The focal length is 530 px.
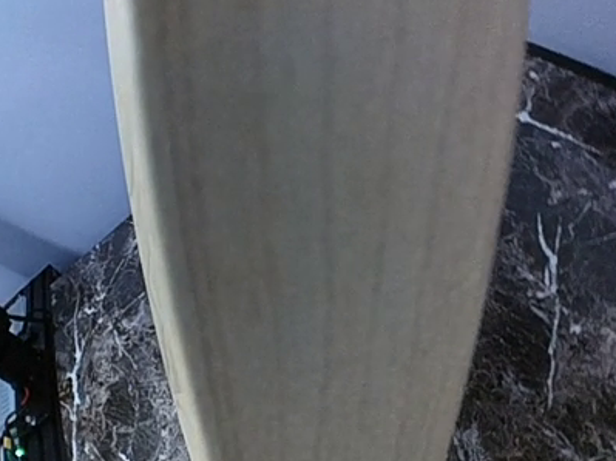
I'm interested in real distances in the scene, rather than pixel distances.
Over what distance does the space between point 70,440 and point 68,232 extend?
0.377m

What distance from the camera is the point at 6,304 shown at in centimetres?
81.2

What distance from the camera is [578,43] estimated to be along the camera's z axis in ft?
1.654

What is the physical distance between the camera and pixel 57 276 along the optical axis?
0.782m

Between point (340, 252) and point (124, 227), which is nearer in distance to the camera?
point (340, 252)

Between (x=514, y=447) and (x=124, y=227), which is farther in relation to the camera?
(x=124, y=227)

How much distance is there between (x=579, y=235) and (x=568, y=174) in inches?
2.68

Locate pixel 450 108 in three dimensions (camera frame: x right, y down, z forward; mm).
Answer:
(12, -10, 43)

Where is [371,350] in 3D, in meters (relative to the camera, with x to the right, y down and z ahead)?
(0.006, 0.012, 0.052)

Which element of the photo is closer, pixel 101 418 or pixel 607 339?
pixel 607 339

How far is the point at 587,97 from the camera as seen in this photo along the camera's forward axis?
1.555 feet

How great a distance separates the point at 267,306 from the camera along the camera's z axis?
0.154 ft

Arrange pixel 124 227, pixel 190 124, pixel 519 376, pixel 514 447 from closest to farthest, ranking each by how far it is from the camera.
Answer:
1. pixel 190 124
2. pixel 514 447
3. pixel 519 376
4. pixel 124 227

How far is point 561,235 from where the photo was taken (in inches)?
15.90

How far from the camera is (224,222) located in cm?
4.3

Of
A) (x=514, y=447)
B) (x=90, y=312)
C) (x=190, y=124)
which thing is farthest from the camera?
(x=90, y=312)

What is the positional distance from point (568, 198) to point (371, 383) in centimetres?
42.9

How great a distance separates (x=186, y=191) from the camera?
0.041 meters

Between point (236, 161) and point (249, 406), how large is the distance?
2.5 cm

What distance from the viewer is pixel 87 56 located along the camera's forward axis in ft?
2.161

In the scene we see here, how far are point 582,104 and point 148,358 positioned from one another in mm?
532

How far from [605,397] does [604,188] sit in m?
0.186

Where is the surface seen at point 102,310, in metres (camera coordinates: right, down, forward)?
(-0.269, 0.106, 0.654)
